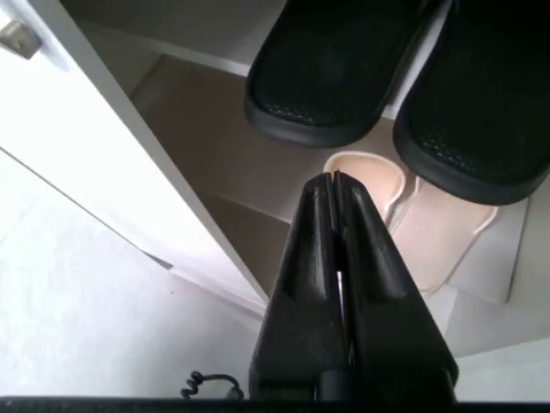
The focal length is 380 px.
the depth at the surface at column 229, row 301? Give it in inches. Leave out the unit.
30.3
the depth at the surface at column 99, row 392? Give it in inches. Leave out the unit.
30.2
the depth at the surface at column 277, row 24? Give it in inches. Leave out the unit.
10.7
the depth at the surface at column 362, row 30? Give it in inches. Leave out the unit.
9.8
the depth at the surface at column 371, row 32? Give it in inches. Leave out the unit.
9.7
the depth at the surface at column 371, row 84? Give it in inches. Leave out the unit.
9.0
Looking at this photo, what's the depth of the surface at column 429, row 82? Give it in inches. Leave out the unit.
8.9
Based on this photo, what's the distance between the surface at column 362, row 30 and the surface at column 99, row 392? Give it in inches. Leave out the unit.
32.3
